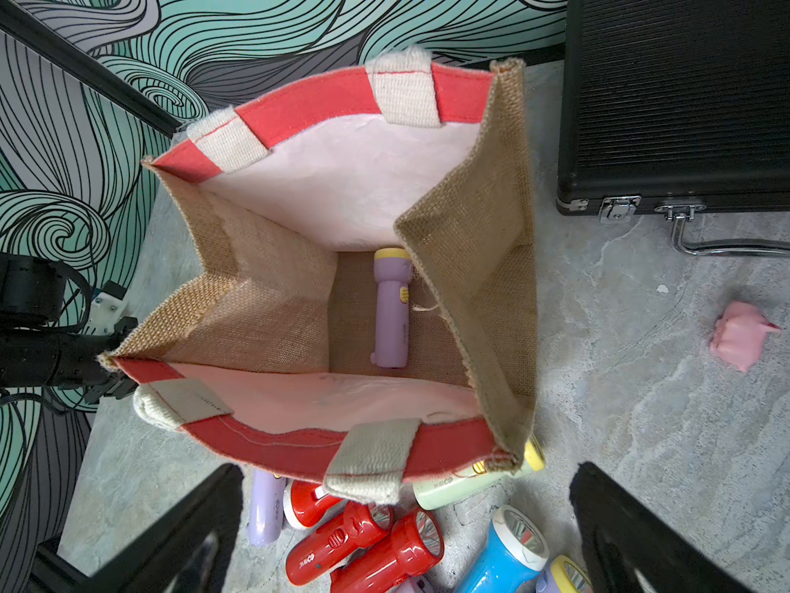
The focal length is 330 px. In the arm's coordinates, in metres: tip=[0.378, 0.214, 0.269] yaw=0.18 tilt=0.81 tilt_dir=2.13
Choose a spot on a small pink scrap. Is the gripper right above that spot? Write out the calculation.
Small pink scrap: at (741, 332)
Where the gripper would land: (432, 462)
Error right in the picture ≈ 0.191 m
Error up in the picture ≈ 0.068 m
Picture right, in the arm's axes = (cos(yaw), sin(yaw)) = (cos(0.18), sin(0.18)) = (0.984, 0.179)
Picture up, in the arm's axes = (-sin(yaw), cos(yaw)) = (-0.179, 0.984)
Move = error right × picture right + error up × picture up = 0.191 × (0.984, 0.179) + 0.068 × (-0.179, 0.984) = (0.176, 0.101) m
Goal = tip + move = (0.378, 0.214) + (0.176, 0.101) = (0.554, 0.315) m
Distance to move = √(0.176² + 0.101²) = 0.203 m
Lined up (within 0.02 m)? 0.203 ≥ 0.02, so no
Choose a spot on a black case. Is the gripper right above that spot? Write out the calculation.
Black case: at (715, 95)
Where the gripper would land: (432, 462)
Error right in the picture ≈ 0.195 m
Error up in the picture ≈ 0.242 m
Picture right, in the arm's axes = (cos(yaw), sin(yaw)) = (cos(0.18), sin(0.18)) = (0.984, 0.179)
Picture up, in the arm's axes = (-sin(yaw), cos(yaw)) = (-0.179, 0.984)
Move = error right × picture right + error up × picture up = 0.195 × (0.984, 0.179) + 0.242 × (-0.179, 0.984) = (0.149, 0.273) m
Goal = tip + move = (0.378, 0.214) + (0.149, 0.273) = (0.527, 0.487) m
Distance to move = √(0.149² + 0.273²) = 0.311 m
Lined up (within 0.02 m)? 0.311 ≥ 0.02, so no
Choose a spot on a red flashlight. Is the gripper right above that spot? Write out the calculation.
Red flashlight: at (353, 529)
Where the gripper would land: (432, 462)
Error right in the picture ≈ -0.139 m
Error up in the picture ≈ -0.096 m
Picture right, in the arm's axes = (cos(yaw), sin(yaw)) = (cos(0.18), sin(0.18)) = (0.984, 0.179)
Picture up, in the arm's axes = (-sin(yaw), cos(yaw)) = (-0.179, 0.984)
Move = error right × picture right + error up × picture up = -0.139 × (0.984, 0.179) + (-0.096) × (-0.179, 0.984) = (-0.120, -0.119) m
Goal = tip + move = (0.378, 0.214) + (-0.120, -0.119) = (0.258, 0.095) m
Distance to move = √((-0.120)² + (-0.119)²) = 0.169 m
Lined up (within 0.02 m)? 0.169 ≥ 0.02, so no
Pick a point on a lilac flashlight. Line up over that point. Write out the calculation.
Lilac flashlight: at (392, 260)
Where the gripper would land: (432, 462)
Error right in the picture ≈ -0.098 m
Error up in the picture ≈ 0.159 m
Picture right, in the arm's axes = (cos(yaw), sin(yaw)) = (cos(0.18), sin(0.18)) = (0.984, 0.179)
Picture up, in the arm's axes = (-sin(yaw), cos(yaw)) = (-0.179, 0.984)
Move = error right × picture right + error up × picture up = -0.098 × (0.984, 0.179) + 0.159 × (-0.179, 0.984) = (-0.125, 0.139) m
Goal = tip + move = (0.378, 0.214) + (-0.125, 0.139) = (0.253, 0.353) m
Distance to move = √((-0.125)² + 0.139²) = 0.187 m
Lined up before the move (within 0.02 m)? 0.187 ≥ 0.02, so no
